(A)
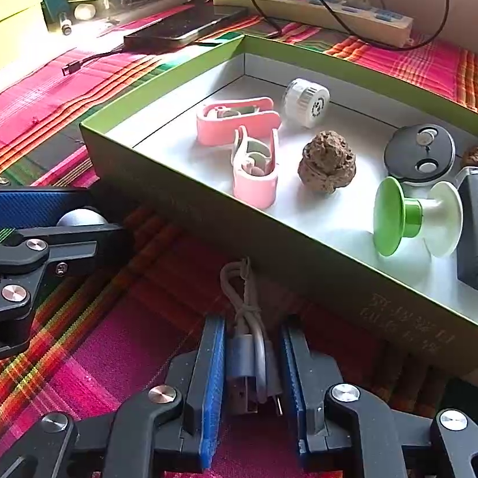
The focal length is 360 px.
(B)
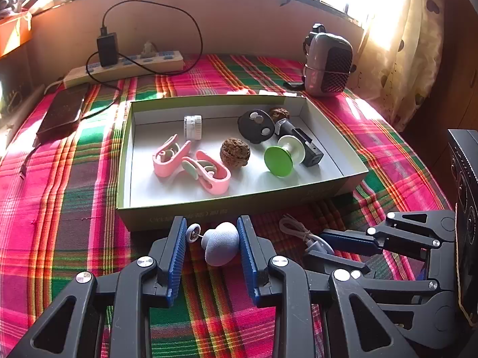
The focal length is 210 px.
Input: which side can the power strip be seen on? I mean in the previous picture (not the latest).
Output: Right.
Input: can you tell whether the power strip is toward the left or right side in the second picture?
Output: Left.
